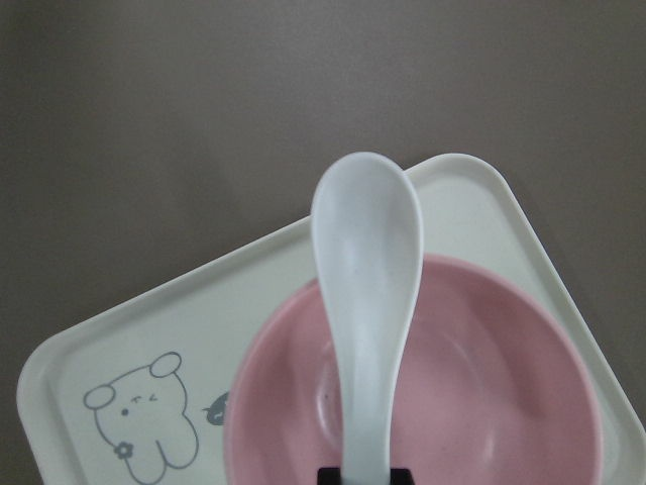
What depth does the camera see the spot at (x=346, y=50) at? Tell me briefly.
30.4 cm.
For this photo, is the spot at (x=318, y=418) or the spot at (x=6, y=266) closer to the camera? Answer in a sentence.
The spot at (x=318, y=418) is the nearer one.
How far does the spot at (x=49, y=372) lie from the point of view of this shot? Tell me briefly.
26.5 cm.
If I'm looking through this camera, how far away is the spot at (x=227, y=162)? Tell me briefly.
About 29.1 cm.
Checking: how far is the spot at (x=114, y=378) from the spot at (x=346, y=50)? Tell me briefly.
Straight line: 24.6 cm.
